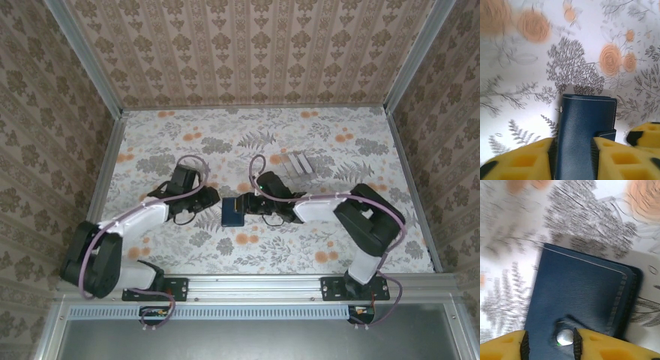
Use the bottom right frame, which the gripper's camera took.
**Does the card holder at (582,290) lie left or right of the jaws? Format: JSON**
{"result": "right"}

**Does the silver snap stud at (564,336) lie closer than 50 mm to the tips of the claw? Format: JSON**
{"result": true}

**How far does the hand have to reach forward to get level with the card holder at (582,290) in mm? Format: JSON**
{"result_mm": 30}

